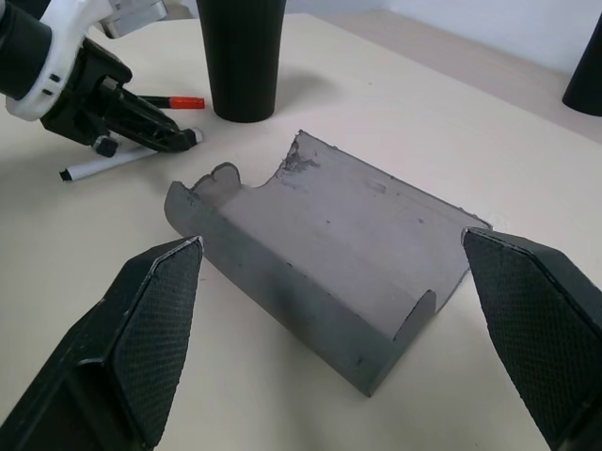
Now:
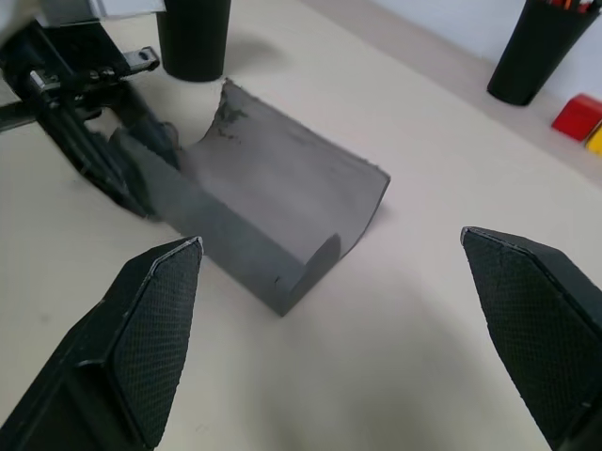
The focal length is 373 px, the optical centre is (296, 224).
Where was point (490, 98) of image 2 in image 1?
[567, 110]
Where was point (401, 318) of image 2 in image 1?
hidden
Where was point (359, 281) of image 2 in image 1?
[459, 345]
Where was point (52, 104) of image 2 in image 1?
moved
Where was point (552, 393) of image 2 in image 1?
on the gripper
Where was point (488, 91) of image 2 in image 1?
[564, 103]
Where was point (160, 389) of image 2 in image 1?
on the gripper
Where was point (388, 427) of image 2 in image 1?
out of view
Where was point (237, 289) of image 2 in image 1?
[314, 363]
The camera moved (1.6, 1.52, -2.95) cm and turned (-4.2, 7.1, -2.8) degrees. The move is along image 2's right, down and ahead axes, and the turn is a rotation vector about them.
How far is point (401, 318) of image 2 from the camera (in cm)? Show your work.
Match in image 1: hidden, so can't triangulate
Depth by eye ≈ 21.0 cm
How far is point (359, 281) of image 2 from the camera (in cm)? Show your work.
Match in image 1: (459, 345)
Lens distortion: small
Corrected for the turn = (459, 345) rotated by (4.2, -7.1, 2.8) degrees = (399, 317)
Shift in x = 399 - 359 = 40 px
Pixels from centre = 399 - 296 = 103 px
Depth = (focal length × move right - pixels from centre × move ahead) / shift = (373 × 1.6 - 103 × (-2.95)) / 40 = (596.8 - (-303.85)) / 40 = 900.65 / 40 = 22.5 cm
